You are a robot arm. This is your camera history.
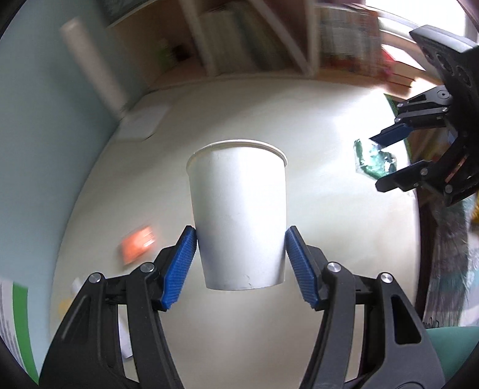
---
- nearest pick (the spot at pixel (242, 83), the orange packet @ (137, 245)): orange packet @ (137, 245)
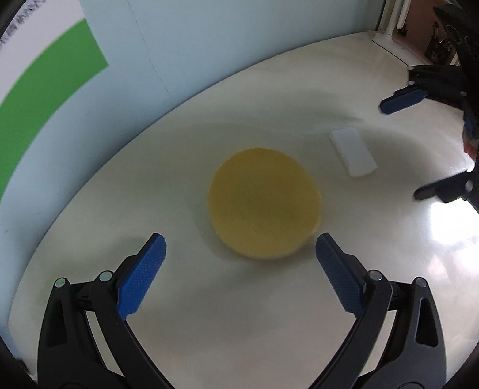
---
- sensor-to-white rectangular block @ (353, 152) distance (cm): 13.4
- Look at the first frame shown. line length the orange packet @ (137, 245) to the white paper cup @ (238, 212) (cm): 20.7
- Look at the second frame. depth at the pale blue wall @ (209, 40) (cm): 13.2
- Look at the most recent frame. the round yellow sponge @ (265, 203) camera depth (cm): 11.6
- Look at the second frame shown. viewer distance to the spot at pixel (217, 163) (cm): 13.8
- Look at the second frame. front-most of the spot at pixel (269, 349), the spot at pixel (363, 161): spot at pixel (269, 349)
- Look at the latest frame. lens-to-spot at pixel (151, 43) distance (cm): 10.2
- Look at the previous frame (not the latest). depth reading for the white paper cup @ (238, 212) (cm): 10.1
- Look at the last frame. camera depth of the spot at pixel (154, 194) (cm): 13.2
